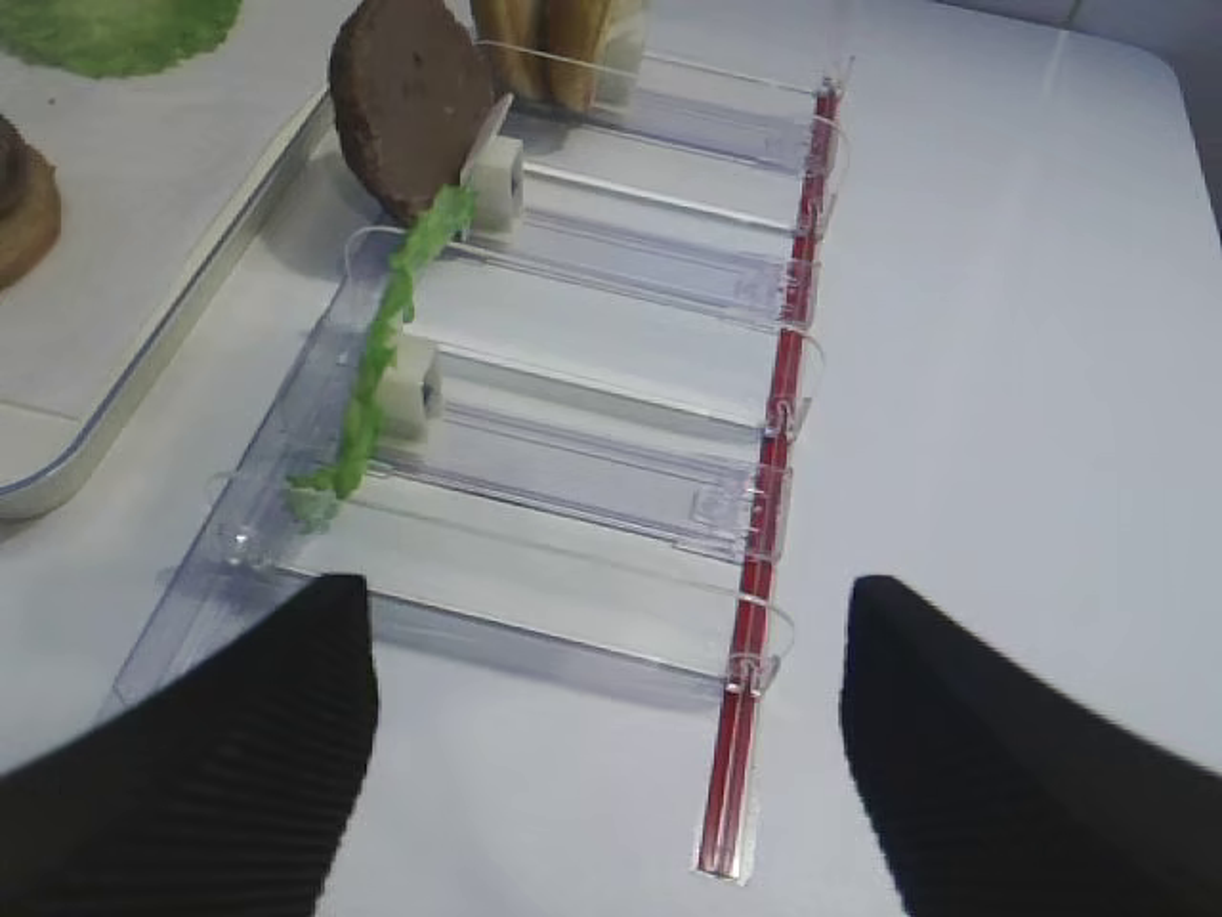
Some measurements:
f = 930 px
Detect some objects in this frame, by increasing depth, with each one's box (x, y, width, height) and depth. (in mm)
1. green lettuce strip: [288, 187, 187, 338]; 262 mm
2. white plastic roller: [378, 334, 65, 111]; 307 mm
3. brown bun: [328, 0, 167, 224]; 358 mm
4. bread slice: [0, 147, 61, 141]; 360 mm
5. white plastic roller: [468, 136, 57, 99]; 372 mm
6. white tray: [0, 0, 353, 518]; 402 mm
7. white plastic roller: [596, 0, 53, 107]; 431 mm

